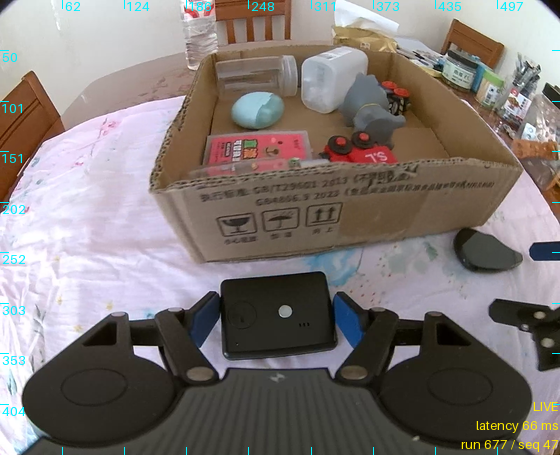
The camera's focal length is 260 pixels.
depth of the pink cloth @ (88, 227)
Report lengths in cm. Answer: approx. 19.1 cm
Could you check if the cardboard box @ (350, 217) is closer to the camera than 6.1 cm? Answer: no
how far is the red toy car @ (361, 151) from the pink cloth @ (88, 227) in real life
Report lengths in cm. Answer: approx. 23.8 cm
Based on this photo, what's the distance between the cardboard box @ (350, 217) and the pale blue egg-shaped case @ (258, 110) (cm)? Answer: approx. 14.3 cm
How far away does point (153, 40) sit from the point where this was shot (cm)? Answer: approx. 84.2 cm
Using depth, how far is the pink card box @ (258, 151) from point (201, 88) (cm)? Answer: approx. 8.8 cm
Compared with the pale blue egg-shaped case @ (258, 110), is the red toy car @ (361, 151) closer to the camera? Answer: yes
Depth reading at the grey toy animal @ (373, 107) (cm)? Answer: approx. 19.1 cm
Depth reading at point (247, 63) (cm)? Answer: approx. 24.5 cm
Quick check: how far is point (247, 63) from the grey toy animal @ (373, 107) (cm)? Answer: approx. 15.2 cm
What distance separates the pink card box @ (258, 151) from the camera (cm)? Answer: approx. 19.9 cm
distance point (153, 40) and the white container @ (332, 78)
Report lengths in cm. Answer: approx. 114.9 cm
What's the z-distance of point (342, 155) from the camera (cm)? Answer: approx. 17.6 cm
